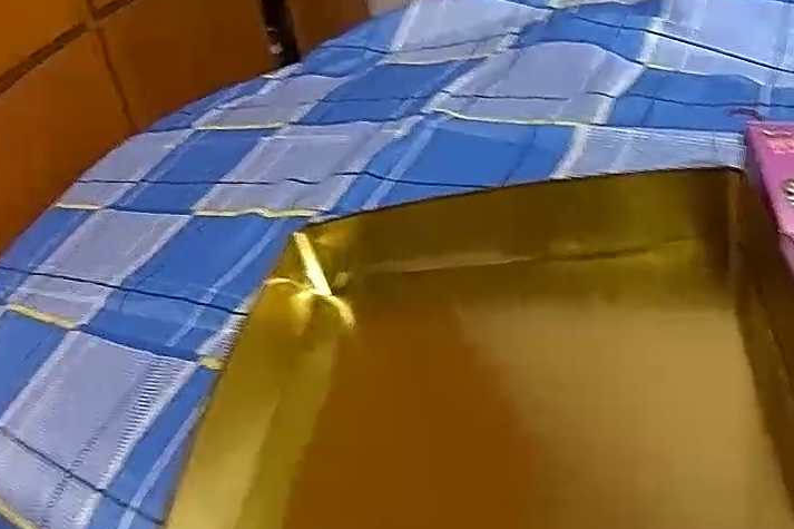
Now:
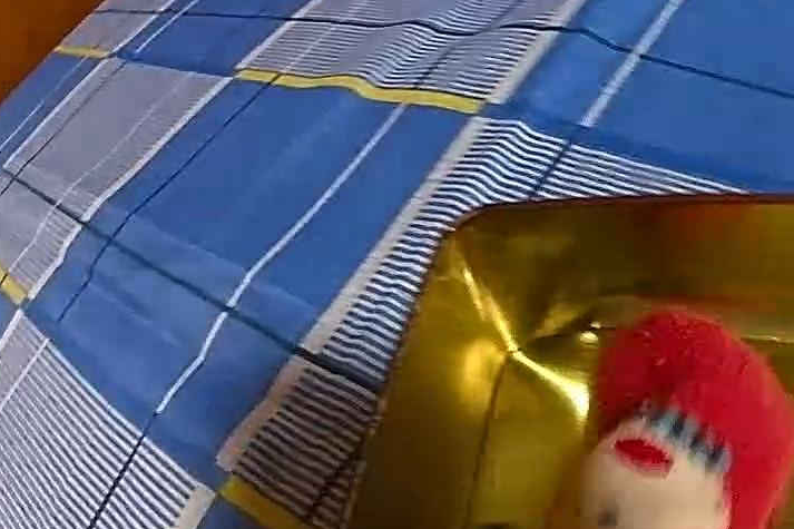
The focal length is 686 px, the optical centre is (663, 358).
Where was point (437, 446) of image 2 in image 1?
[289, 308]
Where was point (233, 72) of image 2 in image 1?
[190, 212]
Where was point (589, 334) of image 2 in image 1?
[354, 283]
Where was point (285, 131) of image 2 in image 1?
[226, 235]
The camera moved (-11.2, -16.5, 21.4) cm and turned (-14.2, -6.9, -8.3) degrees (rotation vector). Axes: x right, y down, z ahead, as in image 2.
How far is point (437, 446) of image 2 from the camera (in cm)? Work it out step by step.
Same point in image 1: (289, 308)
Lens distortion: too large to triangulate
Depth ≈ 14.3 cm
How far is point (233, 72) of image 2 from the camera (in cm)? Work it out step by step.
Same point in image 1: (190, 212)
Lens distortion: too large to triangulate
Depth ≈ 27.5 cm
